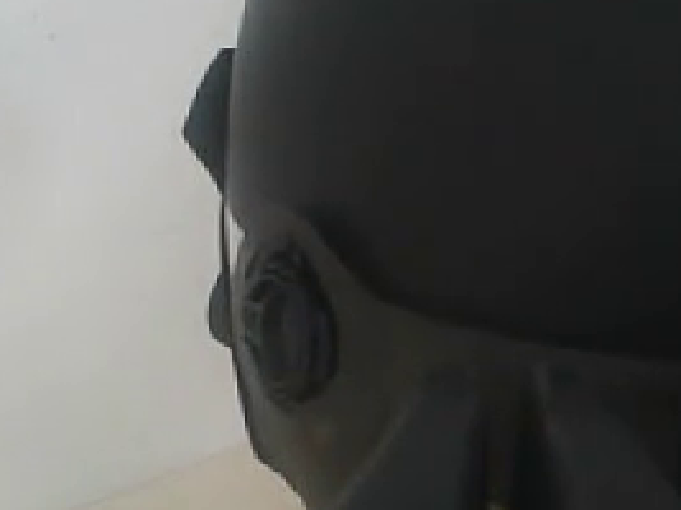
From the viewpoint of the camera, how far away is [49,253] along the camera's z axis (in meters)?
0.674

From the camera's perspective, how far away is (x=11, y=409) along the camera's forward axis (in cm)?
69.4

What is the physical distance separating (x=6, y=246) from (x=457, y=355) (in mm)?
541

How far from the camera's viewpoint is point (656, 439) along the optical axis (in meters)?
0.135

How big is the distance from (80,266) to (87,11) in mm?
133

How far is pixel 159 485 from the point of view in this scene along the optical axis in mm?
731

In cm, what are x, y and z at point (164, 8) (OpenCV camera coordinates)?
(-9.0, -12.7, 65.8)

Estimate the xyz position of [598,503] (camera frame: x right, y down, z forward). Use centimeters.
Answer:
(1.8, 1.7, 8.8)

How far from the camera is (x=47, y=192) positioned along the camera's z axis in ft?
2.176

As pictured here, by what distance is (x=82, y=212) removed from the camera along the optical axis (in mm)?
674

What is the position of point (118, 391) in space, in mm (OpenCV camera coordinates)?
(-119, 73, 717)

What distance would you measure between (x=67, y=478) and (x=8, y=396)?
6.2 cm

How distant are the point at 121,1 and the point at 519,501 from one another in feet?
1.869

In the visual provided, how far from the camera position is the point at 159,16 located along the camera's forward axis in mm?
658

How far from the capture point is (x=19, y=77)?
0.640 metres

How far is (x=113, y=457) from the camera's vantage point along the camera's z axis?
2.395 ft

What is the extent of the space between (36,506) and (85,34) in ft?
0.848
